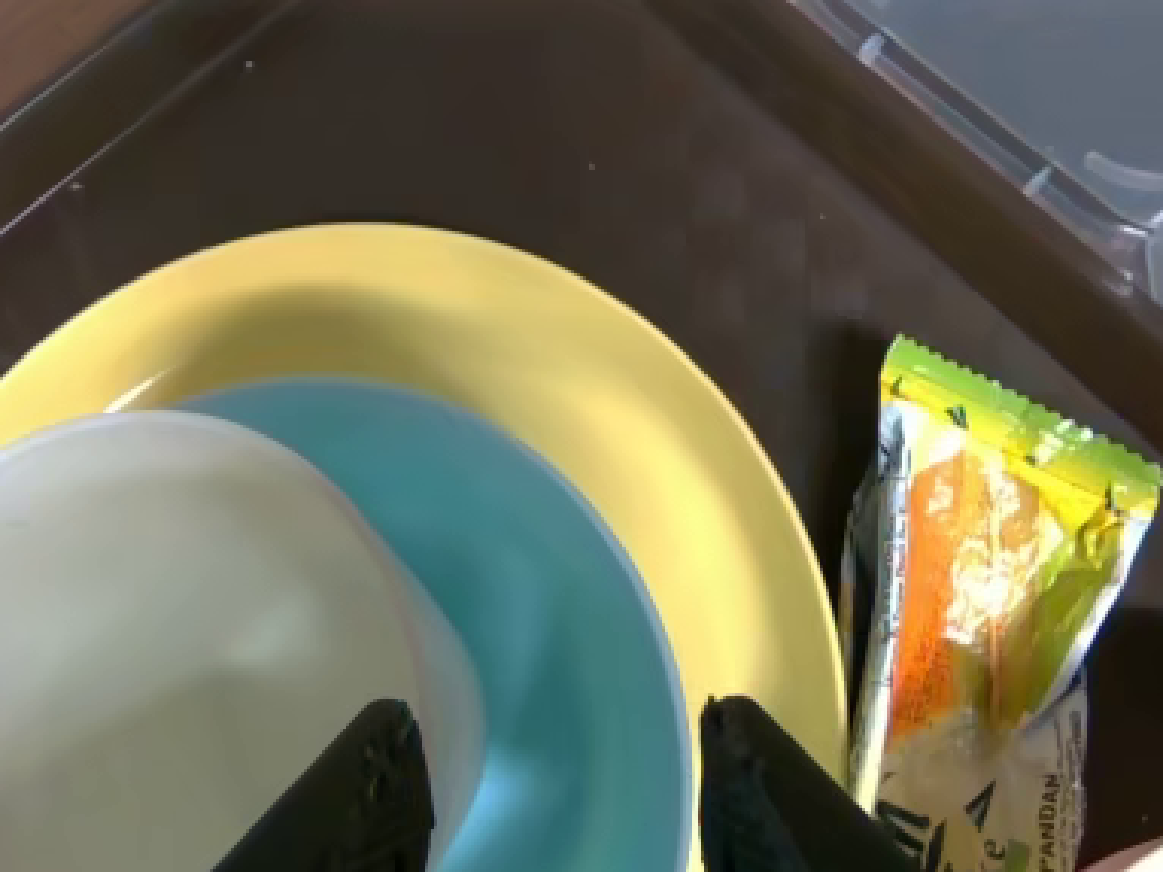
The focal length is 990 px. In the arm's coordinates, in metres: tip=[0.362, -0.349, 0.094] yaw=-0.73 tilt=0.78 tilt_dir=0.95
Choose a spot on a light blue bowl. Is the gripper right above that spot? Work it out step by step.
Light blue bowl: at (563, 861)
Where the gripper would land: (582, 745)
Gap right in the image ≈ -0.004 m
Gap up in the image ≈ -0.018 m
Image right, in the arm's axes = (cos(yaw), sin(yaw)) = (cos(-0.73), sin(-0.73)) = (0.745, -0.667)
Image up, in the arm's axes = (-sin(yaw), cos(yaw)) = (0.667, 0.745)
Move = gap right × image right + gap up × image up = -0.004 × (0.745, -0.667) + (-0.018) × (0.667, 0.745) = (-0.015, -0.011) m
Goal = tip + move = (0.362, -0.349) + (-0.015, -0.011) = (0.347, -0.360) m
Length of the move = √((-0.015)² + (-0.011)²) = 0.019 m
Lined up (within 0.02 m)? 0.019 < 0.02, so yes
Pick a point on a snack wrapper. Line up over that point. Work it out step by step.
Snack wrapper: at (1003, 508)
Where the gripper would land: (582, 745)
Gap right in the image ≈ 0.074 m
Gap up in the image ≈ 0.041 m
Image right, in the arm's axes = (cos(yaw), sin(yaw)) = (cos(-0.73), sin(-0.73)) = (0.745, -0.667)
Image up, in the arm's axes = (-sin(yaw), cos(yaw)) = (0.667, 0.745)
Move = gap right × image right + gap up × image up = 0.074 × (0.745, -0.667) + 0.041 × (0.667, 0.745) = (0.082, -0.019) m
Goal = tip + move = (0.362, -0.349) + (0.082, -0.019) = (0.444, -0.368) m
Length of the move = √(0.082² + (-0.019)²) = 0.084 m
Lined up already (within 0.02 m)? 0.084 ≥ 0.02, so no
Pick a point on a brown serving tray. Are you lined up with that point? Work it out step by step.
Brown serving tray: at (469, 53)
Where the gripper would land: (582, 745)
Gap right in the image ≈ -0.028 m
Gap up in the image ≈ 0.152 m
Image right, in the arm's axes = (cos(yaw), sin(yaw)) = (cos(-0.73), sin(-0.73)) = (0.745, -0.667)
Image up, in the arm's axes = (-sin(yaw), cos(yaw)) = (0.667, 0.745)
Move = gap right × image right + gap up × image up = -0.028 × (0.745, -0.667) + 0.152 × (0.667, 0.745) = (0.081, 0.132) m
Goal = tip + move = (0.362, -0.349) + (0.081, 0.132) = (0.443, -0.217) m
Length of the move = √(0.081² + 0.132²) = 0.155 m
Lined up (within 0.02 m)? 0.155 ≥ 0.02, so no
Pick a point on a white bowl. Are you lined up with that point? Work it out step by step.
White bowl: at (132, 618)
Where the gripper would land: (582, 745)
Gap right in the image ≈ -0.052 m
Gap up in the image ≈ 0.014 m
Image right, in the arm's axes = (cos(yaw), sin(yaw)) = (cos(-0.73), sin(-0.73)) = (0.745, -0.667)
Image up, in the arm's axes = (-sin(yaw), cos(yaw)) = (0.667, 0.745)
Move = gap right × image right + gap up × image up = -0.052 × (0.745, -0.667) + 0.014 × (0.667, 0.745) = (-0.029, 0.045) m
Goal = tip + move = (0.362, -0.349) + (-0.029, 0.045) = (0.333, -0.304) m
Length of the move = √((-0.029)² + 0.045²) = 0.054 m
Lined up (within 0.02 m)? 0.054 ≥ 0.02, so no
